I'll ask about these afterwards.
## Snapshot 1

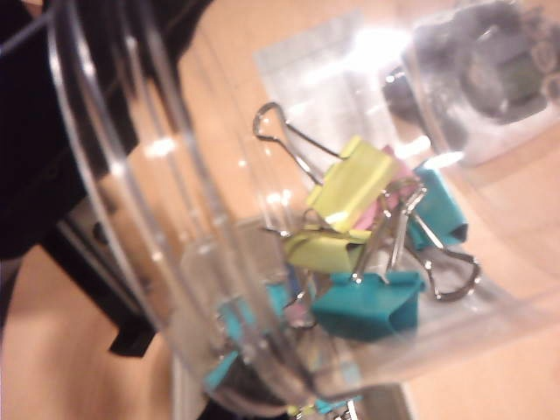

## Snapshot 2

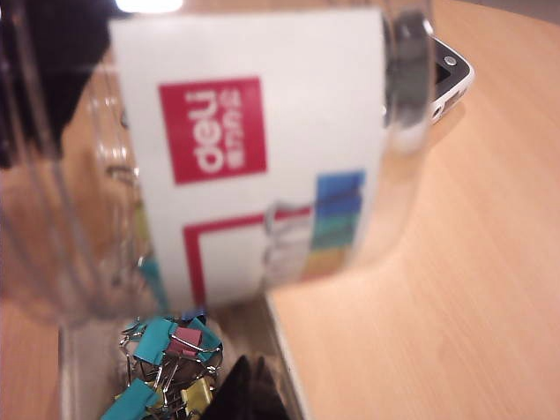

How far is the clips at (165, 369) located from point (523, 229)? 28.8 centimetres
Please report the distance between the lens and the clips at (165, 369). 23.6 centimetres
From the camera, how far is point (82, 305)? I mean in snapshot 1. 28.3 centimetres
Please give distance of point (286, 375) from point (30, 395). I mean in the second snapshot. 16.4 centimetres
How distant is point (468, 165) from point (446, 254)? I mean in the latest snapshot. 10.5 centimetres
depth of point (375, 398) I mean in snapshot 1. 21.0 centimetres
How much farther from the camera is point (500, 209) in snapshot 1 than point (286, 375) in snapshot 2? 10.2 centimetres
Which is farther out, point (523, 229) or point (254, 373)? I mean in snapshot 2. point (523, 229)
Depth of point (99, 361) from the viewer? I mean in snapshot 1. 25.8 centimetres
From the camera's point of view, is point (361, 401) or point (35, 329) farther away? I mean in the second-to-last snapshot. point (35, 329)
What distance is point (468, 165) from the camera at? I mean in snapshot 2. 36.9 centimetres
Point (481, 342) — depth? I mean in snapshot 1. 24.9 centimetres
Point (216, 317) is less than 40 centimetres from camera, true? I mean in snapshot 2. yes
